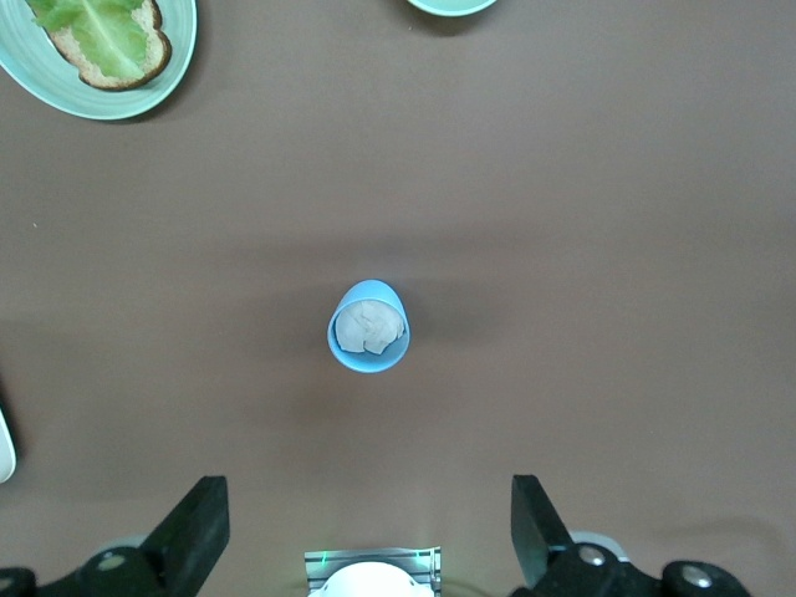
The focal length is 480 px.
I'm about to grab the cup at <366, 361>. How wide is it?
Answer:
3.2 in
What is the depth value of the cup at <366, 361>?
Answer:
19.4 in
